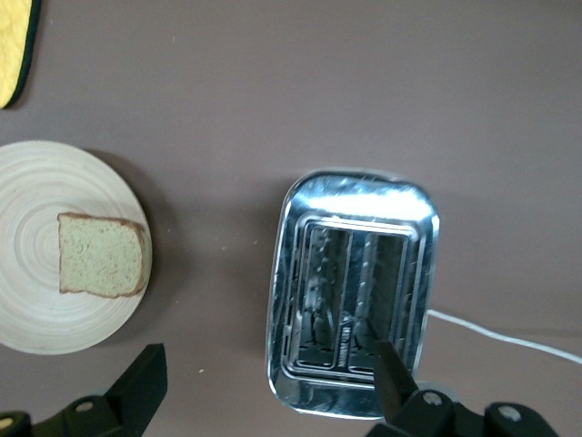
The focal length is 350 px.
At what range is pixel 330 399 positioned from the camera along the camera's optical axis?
1.145 feet

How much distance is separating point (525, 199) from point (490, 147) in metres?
0.092

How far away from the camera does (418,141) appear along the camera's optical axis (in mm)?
500

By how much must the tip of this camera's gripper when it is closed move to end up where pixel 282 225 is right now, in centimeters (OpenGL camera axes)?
(0.1, 5.5, -17.3)

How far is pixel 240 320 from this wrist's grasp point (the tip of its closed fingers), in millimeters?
384

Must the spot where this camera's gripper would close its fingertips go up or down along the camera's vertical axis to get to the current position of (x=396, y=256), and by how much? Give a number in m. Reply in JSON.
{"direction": "up", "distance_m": 0.022}

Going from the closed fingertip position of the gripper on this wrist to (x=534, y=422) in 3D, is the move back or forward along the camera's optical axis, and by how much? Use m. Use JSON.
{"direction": "back", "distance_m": 0.072}

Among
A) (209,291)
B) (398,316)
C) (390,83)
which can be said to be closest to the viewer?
(398,316)

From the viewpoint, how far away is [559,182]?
1.638ft

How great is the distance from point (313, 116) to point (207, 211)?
8.10 inches

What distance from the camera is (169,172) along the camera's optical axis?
0.515 meters

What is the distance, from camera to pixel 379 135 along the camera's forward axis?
50.0cm

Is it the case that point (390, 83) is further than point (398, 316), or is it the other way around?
point (390, 83)

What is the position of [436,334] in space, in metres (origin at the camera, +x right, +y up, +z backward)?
(0.216, -0.172, -0.525)

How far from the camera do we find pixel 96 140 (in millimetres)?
514

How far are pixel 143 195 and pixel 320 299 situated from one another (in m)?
0.300

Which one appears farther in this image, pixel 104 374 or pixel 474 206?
pixel 104 374

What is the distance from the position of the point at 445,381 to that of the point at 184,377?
1.311ft

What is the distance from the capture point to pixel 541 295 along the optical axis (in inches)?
20.25

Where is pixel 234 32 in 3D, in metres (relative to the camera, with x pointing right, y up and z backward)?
(-0.083, 0.265, -0.494)

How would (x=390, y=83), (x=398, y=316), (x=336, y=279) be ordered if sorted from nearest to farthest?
(x=398, y=316), (x=336, y=279), (x=390, y=83)

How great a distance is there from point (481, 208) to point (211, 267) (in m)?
0.404

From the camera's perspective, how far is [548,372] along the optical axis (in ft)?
1.720

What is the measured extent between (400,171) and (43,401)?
0.657 m

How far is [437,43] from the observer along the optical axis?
488 mm

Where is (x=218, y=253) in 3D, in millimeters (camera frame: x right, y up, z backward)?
(-110, -50, -523)

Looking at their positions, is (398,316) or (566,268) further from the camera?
(566,268)
